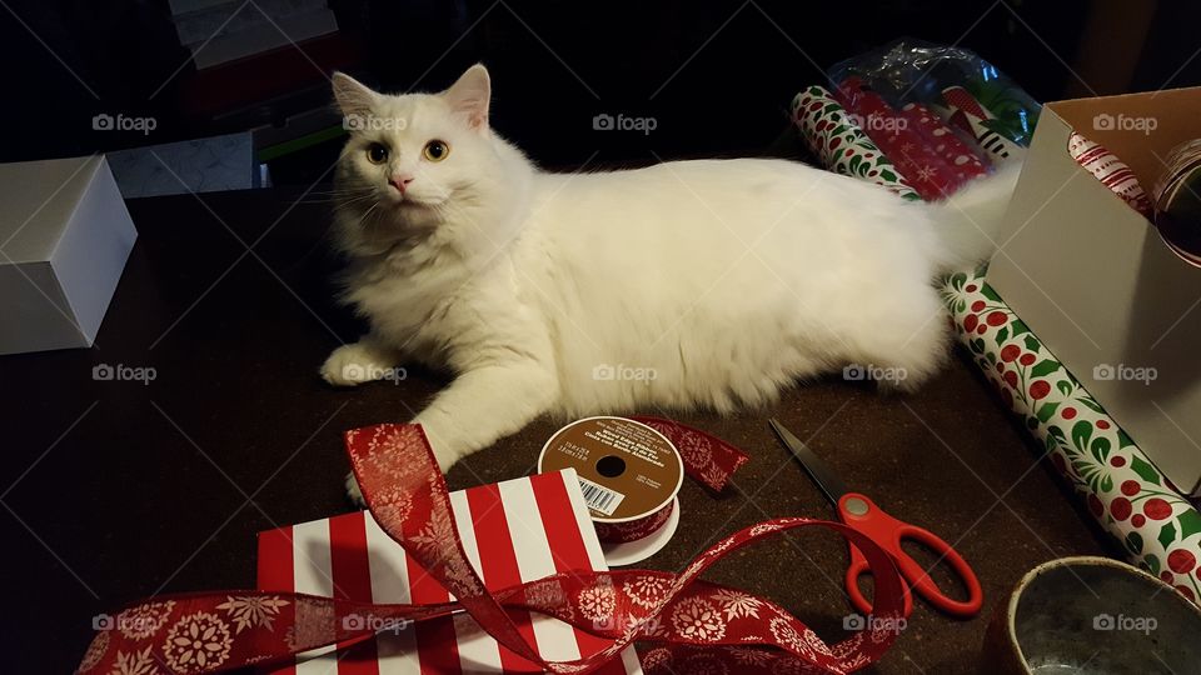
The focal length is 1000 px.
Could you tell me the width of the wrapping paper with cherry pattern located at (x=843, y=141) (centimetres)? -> To grasp the wrapping paper with cherry pattern located at (x=843, y=141), the gripper must open about 5 cm.
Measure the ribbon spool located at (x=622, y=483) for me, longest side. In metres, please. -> At its longest, the ribbon spool located at (x=622, y=483) measures roughly 0.09 m.
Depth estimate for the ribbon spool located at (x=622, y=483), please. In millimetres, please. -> Looking through the camera, the ribbon spool located at (x=622, y=483) is about 609 mm away.
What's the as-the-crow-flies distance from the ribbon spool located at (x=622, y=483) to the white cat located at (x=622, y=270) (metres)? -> In the real scene, the ribbon spool located at (x=622, y=483) and the white cat located at (x=622, y=270) are separated by 0.17 m, point to point.
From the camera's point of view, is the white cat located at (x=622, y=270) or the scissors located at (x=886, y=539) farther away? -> As for the scissors located at (x=886, y=539) and the white cat located at (x=622, y=270), the farther away is the white cat.
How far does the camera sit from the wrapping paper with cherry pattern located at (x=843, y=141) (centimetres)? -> Looking through the camera, the wrapping paper with cherry pattern located at (x=843, y=141) is about 87 cm away.
